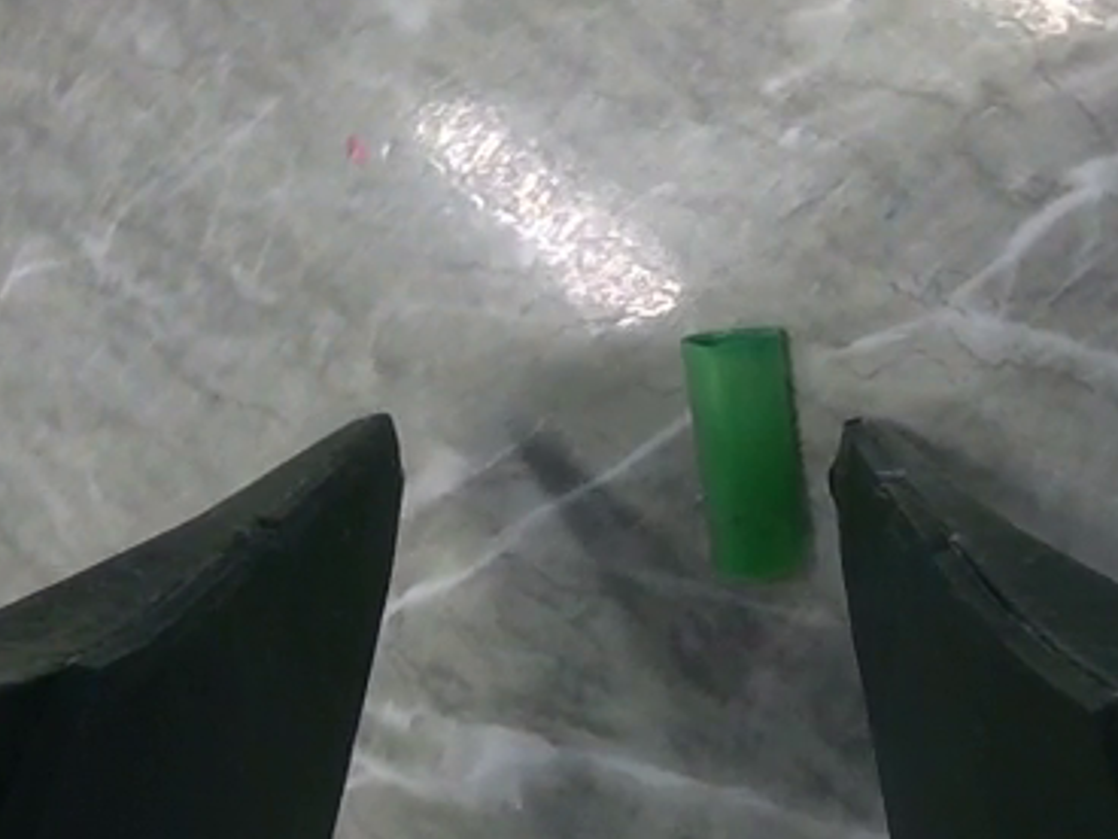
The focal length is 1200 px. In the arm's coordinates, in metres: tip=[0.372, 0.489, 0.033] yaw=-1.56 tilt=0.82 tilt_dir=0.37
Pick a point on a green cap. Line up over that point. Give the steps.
Green cap: pixel (745, 451)
Going straight down, the gripper lands at: (650, 430)
Offset right in the picture: about 0.015 m
Offset up in the picture: about -0.001 m
Picture right, in the arm's axes = (cos(yaw), sin(yaw)) = (cos(-1.56), sin(-1.56)) = (0.011, -1.000)
Picture up, in the arm's axes = (-sin(yaw), cos(yaw)) = (1.000, 0.011)
Move = offset right * picture right + offset up * picture up = 0.015 * (0.011, -1.000) + (-0.001) * (1.000, 0.011) = (-0.001, -0.015) m
New position = tip + move = (0.372, 0.489) + (-0.001, -0.015) = (0.371, 0.474) m
Length of the move = sqrt((-0.001)^2 + (-0.015)^2) = 0.015 m
Lined up to begin with (within 0.02 m)? 0.015 < 0.02, so yes
